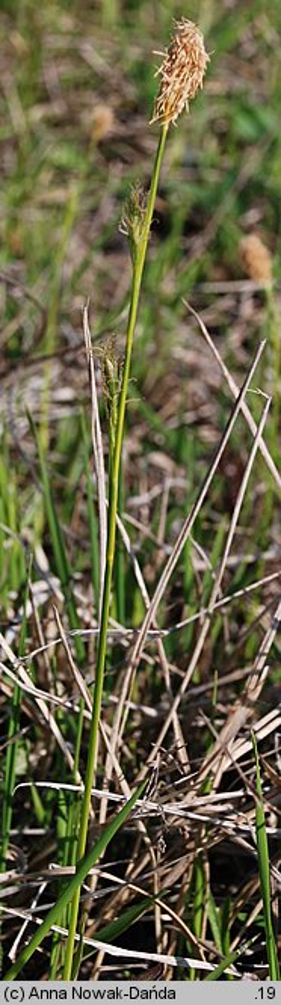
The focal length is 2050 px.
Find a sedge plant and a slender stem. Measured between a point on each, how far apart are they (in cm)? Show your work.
Sedge plant: at (139, 222), depth ≈ 40.5 cm
Slender stem: at (112, 540), depth ≈ 42.6 cm
Offset across the image ≈ 6.4 cm
Depth offset = 42.6 - 40.5 = 2.1 cm
Distance = √(offset across the image² + depth offset²) = √(6.4² + 2.1²) = 6.7 cm
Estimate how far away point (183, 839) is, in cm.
53.2
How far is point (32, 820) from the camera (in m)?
0.563
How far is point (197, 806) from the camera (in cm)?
52.8
